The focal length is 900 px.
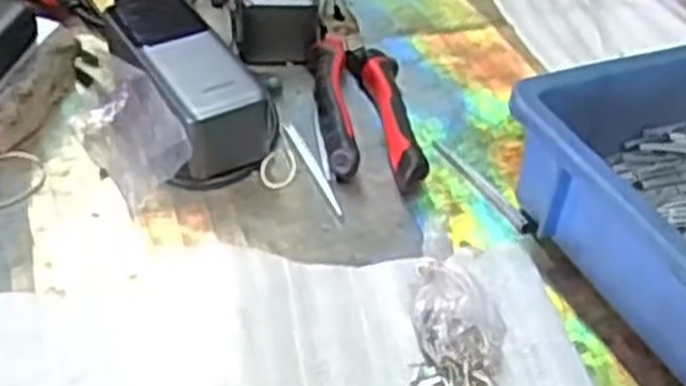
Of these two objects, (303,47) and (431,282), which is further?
(303,47)

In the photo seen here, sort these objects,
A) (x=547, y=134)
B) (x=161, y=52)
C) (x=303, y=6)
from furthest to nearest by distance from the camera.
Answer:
(x=303, y=6), (x=161, y=52), (x=547, y=134)

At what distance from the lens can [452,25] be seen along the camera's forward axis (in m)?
0.702

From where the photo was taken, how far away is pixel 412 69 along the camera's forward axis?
25.62 inches

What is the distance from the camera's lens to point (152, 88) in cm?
52.7

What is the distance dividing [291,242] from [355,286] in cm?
5.0

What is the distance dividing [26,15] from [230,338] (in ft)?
0.816

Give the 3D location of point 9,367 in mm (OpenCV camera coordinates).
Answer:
(-156, 81, 421)

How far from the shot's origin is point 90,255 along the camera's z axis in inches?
19.04

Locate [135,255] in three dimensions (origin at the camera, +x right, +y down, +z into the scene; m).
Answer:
(-0.111, 0.034, 0.484)

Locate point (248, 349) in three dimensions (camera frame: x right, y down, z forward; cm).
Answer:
(-4.4, 7.3, 41.9)

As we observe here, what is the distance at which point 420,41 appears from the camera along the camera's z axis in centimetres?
67.6

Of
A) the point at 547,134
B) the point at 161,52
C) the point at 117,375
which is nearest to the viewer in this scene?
the point at 117,375

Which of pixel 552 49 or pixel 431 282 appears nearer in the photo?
pixel 431 282

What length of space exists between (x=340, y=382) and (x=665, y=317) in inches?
6.50

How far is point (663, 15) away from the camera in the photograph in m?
0.740

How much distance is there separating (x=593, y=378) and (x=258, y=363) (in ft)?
0.556

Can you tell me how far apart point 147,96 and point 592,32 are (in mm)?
365

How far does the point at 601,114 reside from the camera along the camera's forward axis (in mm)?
541

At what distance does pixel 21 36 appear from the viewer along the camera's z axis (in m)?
0.537

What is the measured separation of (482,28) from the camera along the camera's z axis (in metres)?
0.695

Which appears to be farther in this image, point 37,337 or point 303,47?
point 303,47

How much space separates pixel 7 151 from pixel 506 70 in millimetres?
346
